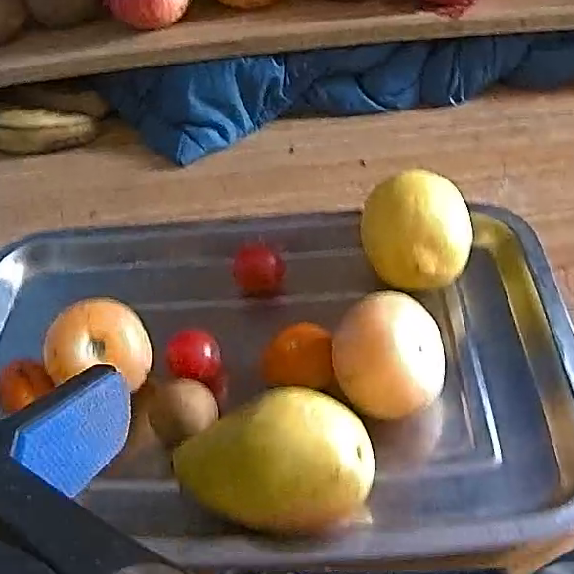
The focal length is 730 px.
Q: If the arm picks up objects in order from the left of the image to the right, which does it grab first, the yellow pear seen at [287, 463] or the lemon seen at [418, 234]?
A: the yellow pear
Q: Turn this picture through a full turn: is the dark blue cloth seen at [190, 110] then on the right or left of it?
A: left
